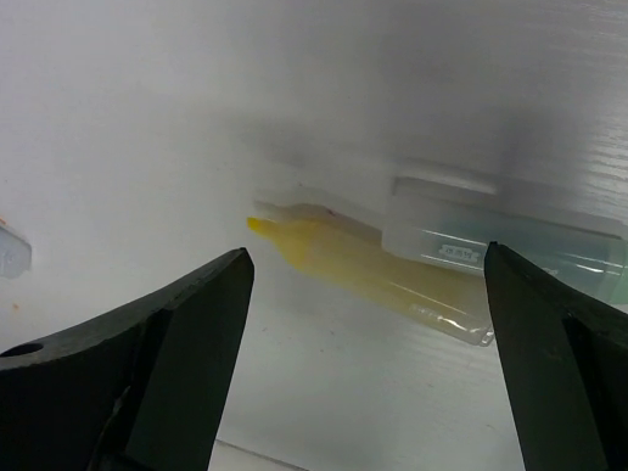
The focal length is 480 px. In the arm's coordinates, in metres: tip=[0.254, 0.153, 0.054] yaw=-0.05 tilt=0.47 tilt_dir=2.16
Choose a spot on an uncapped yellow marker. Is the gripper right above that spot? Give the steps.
Uncapped yellow marker: at (359, 265)
Going straight down, the gripper lands at: (392, 211)
Offset right in the image ~ -0.012 m
Offset up in the image ~ -0.024 m
Image right, in the arm's axes = (cos(yaw), sin(yaw)) = (cos(-0.05), sin(-0.05)) = (0.999, -0.050)
Image up, in the arm's axes = (-sin(yaw), cos(yaw)) = (0.050, 0.999)
Move = offset right * image right + offset up * image up = -0.012 * (0.999, -0.050) + (-0.024) * (0.050, 0.999) = (-0.013, -0.023) m
New position = tip + move = (0.254, 0.153) + (-0.013, -0.023) = (0.241, 0.130) m
Length of the move = sqrt((-0.013)**2 + (-0.023)**2) = 0.026 m
Lined up (within 0.02 m)? 0.026 >= 0.02, so no
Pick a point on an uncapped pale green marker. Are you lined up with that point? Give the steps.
Uncapped pale green marker: at (565, 252)
Going straight down, the gripper lands at: (392, 211)
Offset right in the image ~ 0.059 m
Offset up in the image ~ -0.002 m
Image right, in the arm's axes = (cos(yaw), sin(yaw)) = (cos(-0.05), sin(-0.05)) = (0.999, -0.050)
Image up, in the arm's axes = (-sin(yaw), cos(yaw)) = (0.050, 0.999)
Move = offset right * image right + offset up * image up = 0.059 * (0.999, -0.050) + (-0.002) * (0.050, 0.999) = (0.059, -0.005) m
New position = tip + move = (0.254, 0.153) + (0.059, -0.005) = (0.313, 0.148) m
Length of the move = sqrt(0.059**2 + (-0.005)**2) = 0.059 m
Lined up (within 0.02 m)? 0.059 >= 0.02, so no
